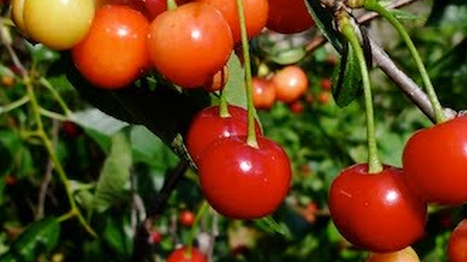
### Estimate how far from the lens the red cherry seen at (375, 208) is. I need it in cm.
23.4

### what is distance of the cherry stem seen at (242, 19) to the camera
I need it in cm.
22.7

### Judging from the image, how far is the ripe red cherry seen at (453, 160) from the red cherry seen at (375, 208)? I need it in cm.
2.1

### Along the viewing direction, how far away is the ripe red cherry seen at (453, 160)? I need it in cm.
22.3

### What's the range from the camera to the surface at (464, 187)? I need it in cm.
22.3

